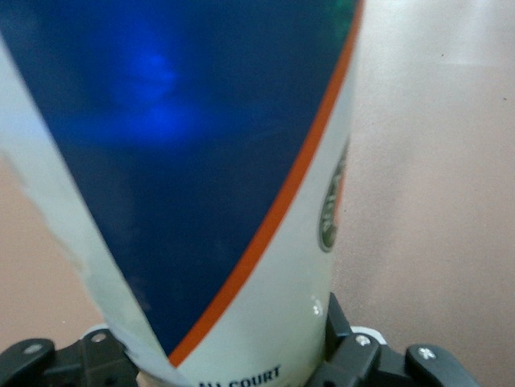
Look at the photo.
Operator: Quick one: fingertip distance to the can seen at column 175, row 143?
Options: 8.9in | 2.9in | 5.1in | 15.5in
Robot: 5.1in
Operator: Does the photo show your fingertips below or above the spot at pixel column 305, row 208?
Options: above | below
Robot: below
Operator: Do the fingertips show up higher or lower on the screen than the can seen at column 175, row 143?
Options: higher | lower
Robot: lower
